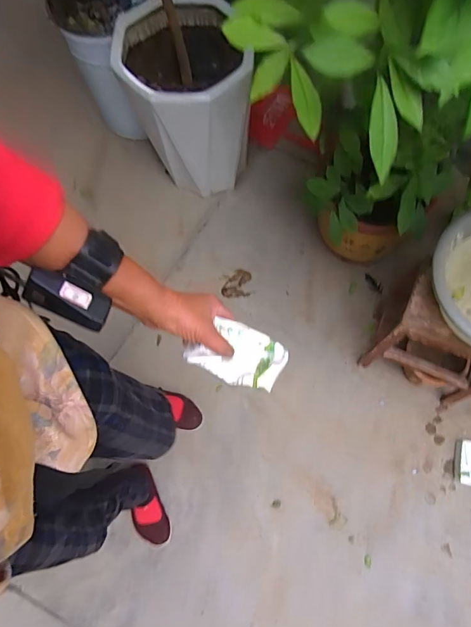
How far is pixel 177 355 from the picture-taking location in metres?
1.23

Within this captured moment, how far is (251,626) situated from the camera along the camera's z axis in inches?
36.03

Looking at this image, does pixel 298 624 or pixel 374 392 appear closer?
pixel 298 624

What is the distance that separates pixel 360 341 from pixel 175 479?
2.337 ft

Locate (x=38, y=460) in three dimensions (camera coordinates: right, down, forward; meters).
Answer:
(-0.184, 0.143, 0.375)

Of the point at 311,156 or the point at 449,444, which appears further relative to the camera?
the point at 311,156

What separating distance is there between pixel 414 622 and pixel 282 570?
380 millimetres

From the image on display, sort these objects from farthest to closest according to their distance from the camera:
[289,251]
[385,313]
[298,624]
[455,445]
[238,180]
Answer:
[238,180]
[289,251]
[385,313]
[455,445]
[298,624]

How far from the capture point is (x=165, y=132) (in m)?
1.26

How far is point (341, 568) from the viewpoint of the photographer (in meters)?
0.94

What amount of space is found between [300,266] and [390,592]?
3.380ft

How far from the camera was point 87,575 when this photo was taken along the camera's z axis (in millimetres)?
999

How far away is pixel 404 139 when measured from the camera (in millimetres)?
860

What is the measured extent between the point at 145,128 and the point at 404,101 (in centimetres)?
122.6

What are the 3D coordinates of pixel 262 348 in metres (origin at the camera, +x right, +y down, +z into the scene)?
(0.036, 0.048, 0.499)

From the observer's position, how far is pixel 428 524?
0.97 meters

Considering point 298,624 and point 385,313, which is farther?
point 385,313

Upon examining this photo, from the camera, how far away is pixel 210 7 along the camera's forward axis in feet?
4.12

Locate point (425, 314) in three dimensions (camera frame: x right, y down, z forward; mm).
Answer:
(442, 7, 872)

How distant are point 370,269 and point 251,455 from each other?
2.360 feet

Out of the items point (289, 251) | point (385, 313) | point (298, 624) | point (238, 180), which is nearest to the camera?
point (298, 624)

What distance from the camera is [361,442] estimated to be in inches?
43.20
